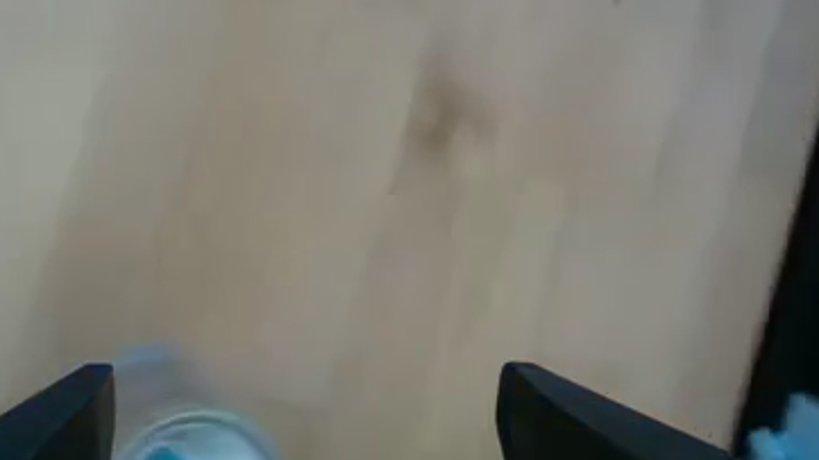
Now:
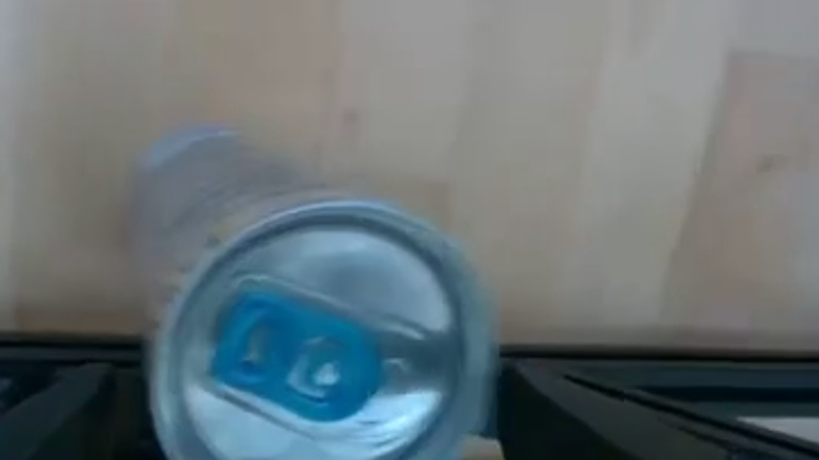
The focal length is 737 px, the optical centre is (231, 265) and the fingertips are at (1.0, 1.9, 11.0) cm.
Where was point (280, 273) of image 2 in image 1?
[182, 443]
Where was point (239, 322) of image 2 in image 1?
out of view
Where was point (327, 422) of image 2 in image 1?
out of view
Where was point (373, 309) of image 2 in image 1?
out of view
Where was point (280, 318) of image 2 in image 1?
out of view
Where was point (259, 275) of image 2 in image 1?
[169, 443]
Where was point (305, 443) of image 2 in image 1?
out of view
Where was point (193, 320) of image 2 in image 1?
out of view
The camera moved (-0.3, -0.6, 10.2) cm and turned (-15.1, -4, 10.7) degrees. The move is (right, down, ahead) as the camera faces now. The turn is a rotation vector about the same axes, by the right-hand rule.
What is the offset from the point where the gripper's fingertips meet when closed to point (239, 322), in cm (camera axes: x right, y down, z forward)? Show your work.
In image 1: out of view, so can't triangulate
Estimated depth ~ 10.5 cm
Right of the camera = (x - centre x) * depth / focal length = (239 - 231) * 10.5 / 737 = 0.1 cm
Down from the camera = (y - centre y) * depth / focal length = (322 - 265) * 10.5 / 737 = 0.8 cm
From the fingertips = (right, down, depth) - fingertips = (0.1, 0.8, 10.5) - (1.0, 1.9, 11.0) = (-0.9, -1.1, -0.5) cm
Would closing now pinch that exact spot? maybe
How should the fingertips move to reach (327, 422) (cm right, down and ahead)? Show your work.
In image 1: out of view, so can't triangulate
Estimated depth ~ 10.9 cm
Right of the camera = (x - centre x) * depth / focal length = (327 - 231) * 10.9 / 737 = 1.4 cm
Down from the camera = (y - centre y) * depth / focal length = (422 - 265) * 10.9 / 737 = 2.3 cm
From the fingertips = (right, down, depth) - fingertips = (1.4, 2.3, 10.9) - (1.0, 1.9, 11.0) = (0.4, 0.4, -0.1) cm
Would closing now pinch that exact spot? yes
